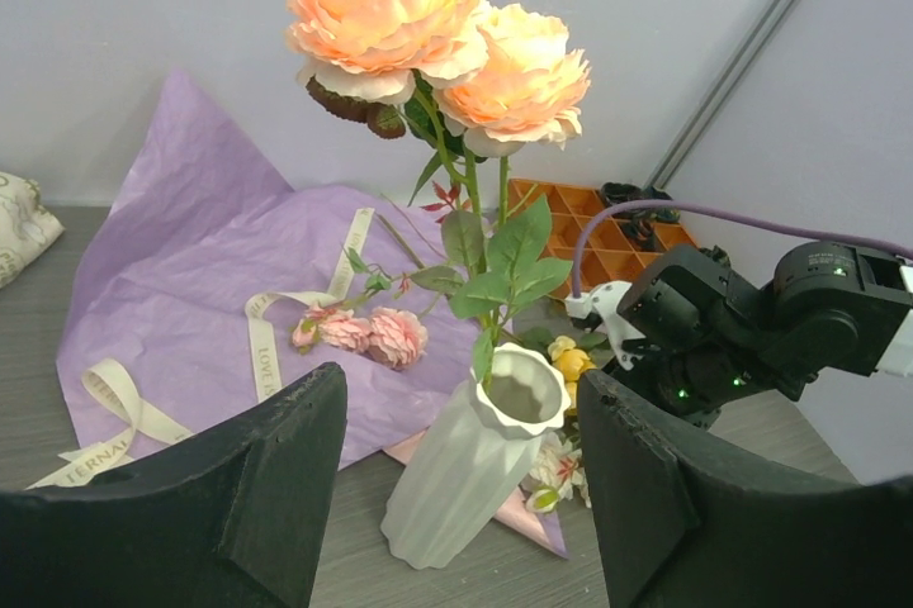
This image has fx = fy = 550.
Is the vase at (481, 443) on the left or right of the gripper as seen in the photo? right
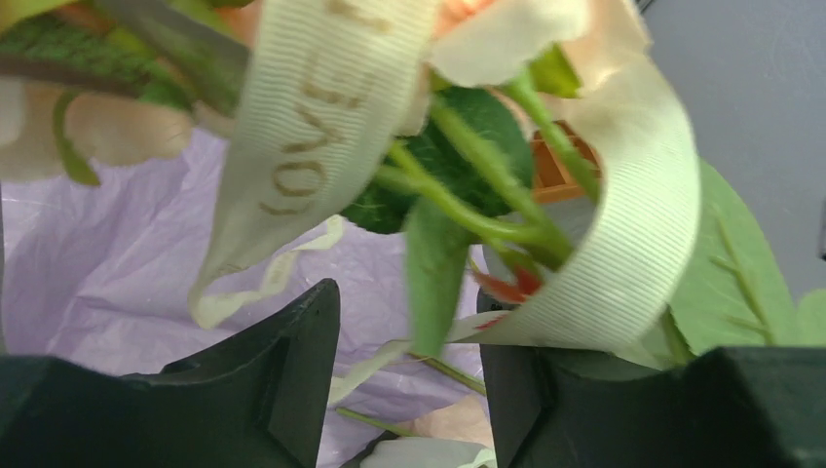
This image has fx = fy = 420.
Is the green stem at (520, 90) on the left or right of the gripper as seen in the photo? right
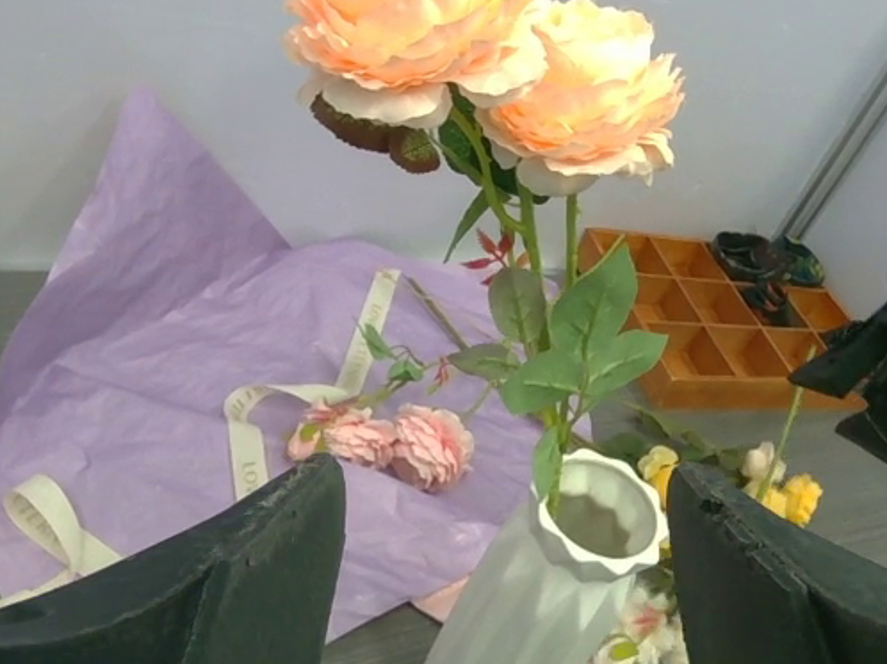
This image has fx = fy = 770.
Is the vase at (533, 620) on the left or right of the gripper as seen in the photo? right
